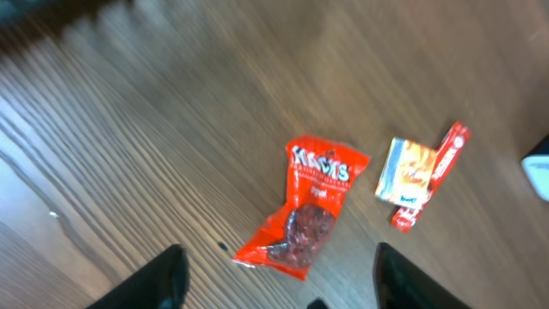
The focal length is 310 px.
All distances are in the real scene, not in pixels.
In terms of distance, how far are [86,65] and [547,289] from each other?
69.7cm

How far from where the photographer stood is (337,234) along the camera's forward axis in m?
0.370

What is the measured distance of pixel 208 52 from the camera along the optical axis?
31.5cm

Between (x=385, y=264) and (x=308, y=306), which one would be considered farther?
(x=308, y=306)

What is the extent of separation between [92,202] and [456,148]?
424mm

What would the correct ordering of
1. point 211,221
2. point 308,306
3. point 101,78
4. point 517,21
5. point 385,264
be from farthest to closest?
point 517,21
point 308,306
point 211,221
point 101,78
point 385,264

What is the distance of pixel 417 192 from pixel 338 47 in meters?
0.192

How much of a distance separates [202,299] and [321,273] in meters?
0.141

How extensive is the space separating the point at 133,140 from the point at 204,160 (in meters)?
0.073

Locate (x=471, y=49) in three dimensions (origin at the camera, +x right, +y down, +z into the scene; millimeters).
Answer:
(256, -137, 387)

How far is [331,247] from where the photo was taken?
370mm

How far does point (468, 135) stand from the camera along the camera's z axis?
389mm

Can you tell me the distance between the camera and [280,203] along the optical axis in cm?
35.0

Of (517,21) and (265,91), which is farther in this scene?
(517,21)

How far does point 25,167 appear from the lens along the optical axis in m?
0.289

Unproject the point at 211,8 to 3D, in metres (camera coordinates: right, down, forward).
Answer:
(-0.064, -0.149, 0.311)

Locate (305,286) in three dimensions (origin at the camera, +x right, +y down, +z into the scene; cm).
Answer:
(3.7, 16.0, 36.8)

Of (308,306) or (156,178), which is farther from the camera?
(308,306)

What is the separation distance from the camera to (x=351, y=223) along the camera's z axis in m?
0.373

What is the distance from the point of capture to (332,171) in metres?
0.317

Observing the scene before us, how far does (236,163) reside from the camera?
33.4 centimetres

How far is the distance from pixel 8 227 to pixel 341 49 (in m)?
0.383

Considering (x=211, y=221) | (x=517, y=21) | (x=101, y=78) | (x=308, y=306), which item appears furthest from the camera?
(x=517, y=21)
